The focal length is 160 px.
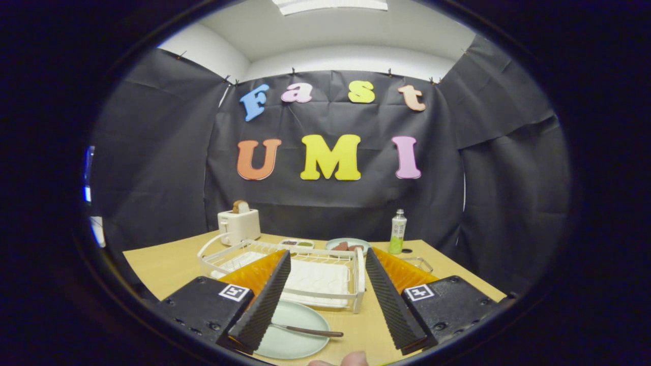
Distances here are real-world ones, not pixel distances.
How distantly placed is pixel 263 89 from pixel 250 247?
125.5 centimetres

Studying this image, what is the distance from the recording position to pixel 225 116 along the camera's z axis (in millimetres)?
945

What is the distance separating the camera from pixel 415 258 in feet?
1.617

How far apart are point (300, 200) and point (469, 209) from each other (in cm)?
109.6

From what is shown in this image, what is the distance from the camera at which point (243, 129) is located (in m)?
0.966

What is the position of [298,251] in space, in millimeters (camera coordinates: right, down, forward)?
(-106, 252, 507)

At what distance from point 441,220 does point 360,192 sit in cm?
59.6

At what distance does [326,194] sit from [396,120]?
740 millimetres

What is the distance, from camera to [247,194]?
0.939m

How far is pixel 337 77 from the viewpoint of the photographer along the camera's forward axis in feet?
3.290

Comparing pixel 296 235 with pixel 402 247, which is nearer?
pixel 402 247

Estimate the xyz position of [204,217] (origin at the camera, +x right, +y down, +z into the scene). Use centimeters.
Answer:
(-89.3, 25.3, 89.1)

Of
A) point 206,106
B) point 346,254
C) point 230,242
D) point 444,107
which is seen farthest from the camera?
point 444,107

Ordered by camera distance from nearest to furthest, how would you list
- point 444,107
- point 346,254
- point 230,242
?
1. point 346,254
2. point 230,242
3. point 444,107

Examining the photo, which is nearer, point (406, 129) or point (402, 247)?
point (402, 247)

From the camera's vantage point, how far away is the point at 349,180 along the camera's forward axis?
0.947 metres

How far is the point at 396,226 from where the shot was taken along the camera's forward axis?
2.020 feet

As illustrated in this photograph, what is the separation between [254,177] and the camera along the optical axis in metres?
0.947

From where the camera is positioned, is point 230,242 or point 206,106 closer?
point 230,242

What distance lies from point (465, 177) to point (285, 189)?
1197mm

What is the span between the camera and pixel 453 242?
84.1 cm

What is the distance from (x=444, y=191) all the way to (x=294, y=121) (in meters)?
1.112

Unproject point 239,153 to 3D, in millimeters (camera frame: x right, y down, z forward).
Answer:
(-601, -256, 952)
